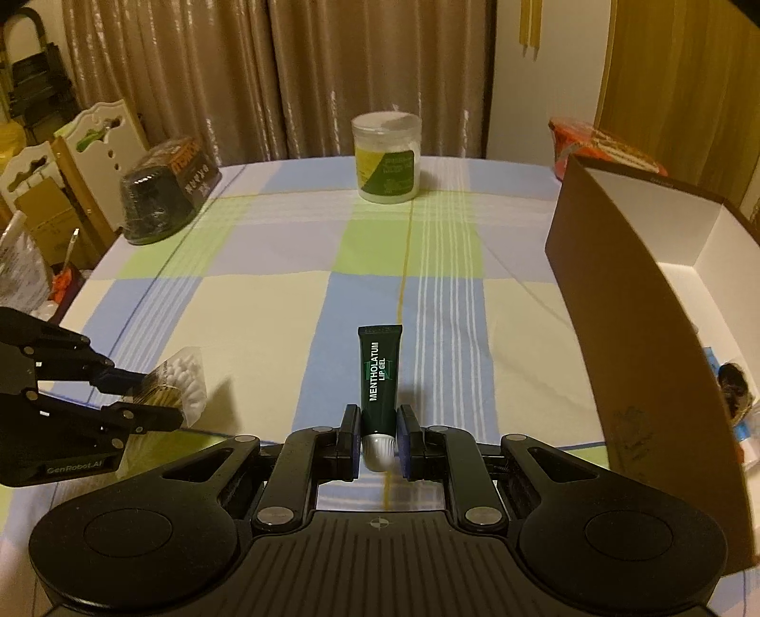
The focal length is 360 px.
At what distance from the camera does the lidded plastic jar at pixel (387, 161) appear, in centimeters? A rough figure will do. 38 centimeters
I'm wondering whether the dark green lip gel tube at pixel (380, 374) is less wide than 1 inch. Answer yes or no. Yes
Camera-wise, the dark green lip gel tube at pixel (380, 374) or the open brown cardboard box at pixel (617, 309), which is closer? The dark green lip gel tube
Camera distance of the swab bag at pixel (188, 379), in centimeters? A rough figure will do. 21 centimeters
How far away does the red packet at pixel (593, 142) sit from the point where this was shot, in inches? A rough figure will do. 14 inches
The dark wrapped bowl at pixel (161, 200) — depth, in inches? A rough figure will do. 15 inches
